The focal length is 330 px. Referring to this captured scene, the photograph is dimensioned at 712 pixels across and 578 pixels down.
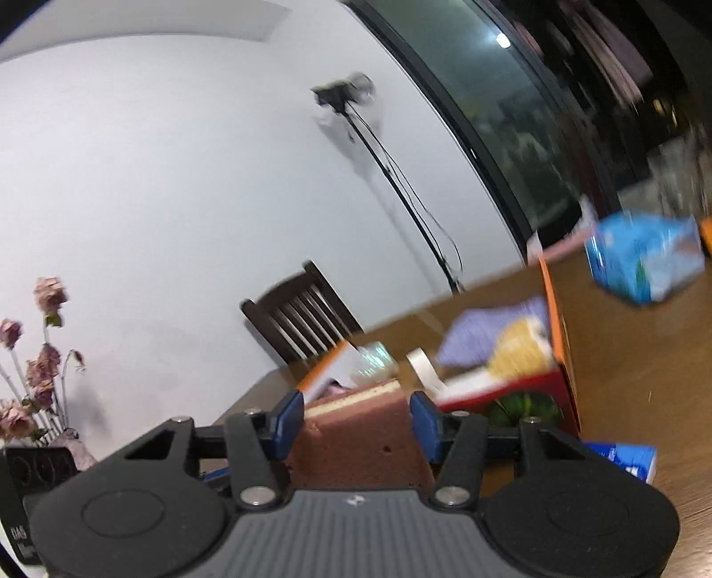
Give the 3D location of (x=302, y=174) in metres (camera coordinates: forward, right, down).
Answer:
(1.474, -0.261, -0.713)

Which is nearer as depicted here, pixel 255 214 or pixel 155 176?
pixel 155 176

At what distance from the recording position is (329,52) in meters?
1.492

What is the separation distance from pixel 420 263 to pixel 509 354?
70.02 inches

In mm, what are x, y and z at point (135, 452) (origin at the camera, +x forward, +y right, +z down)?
(65, -56, 33)

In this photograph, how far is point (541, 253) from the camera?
131.1 centimetres

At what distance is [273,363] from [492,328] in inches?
33.52

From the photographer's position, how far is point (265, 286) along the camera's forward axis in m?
1.139

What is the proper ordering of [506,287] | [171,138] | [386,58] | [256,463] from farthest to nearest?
[386,58]
[171,138]
[506,287]
[256,463]

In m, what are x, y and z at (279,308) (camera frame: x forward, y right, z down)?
(1.086, -0.257, -0.044)

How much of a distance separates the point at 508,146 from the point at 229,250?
1519mm

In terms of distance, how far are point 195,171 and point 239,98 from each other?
2.024ft

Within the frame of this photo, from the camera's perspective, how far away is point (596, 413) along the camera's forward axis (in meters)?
0.193

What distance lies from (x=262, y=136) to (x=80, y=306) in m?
1.128

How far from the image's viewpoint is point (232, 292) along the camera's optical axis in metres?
1.029

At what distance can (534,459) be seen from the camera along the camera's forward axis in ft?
0.209

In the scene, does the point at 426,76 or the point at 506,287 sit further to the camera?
the point at 426,76

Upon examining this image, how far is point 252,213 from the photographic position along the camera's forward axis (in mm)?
1181

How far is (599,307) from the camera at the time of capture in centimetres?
29.5

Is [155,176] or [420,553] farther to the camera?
[155,176]

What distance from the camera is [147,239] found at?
847 millimetres

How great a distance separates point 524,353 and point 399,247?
1740 millimetres

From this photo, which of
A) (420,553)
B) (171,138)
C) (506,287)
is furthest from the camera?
(171,138)
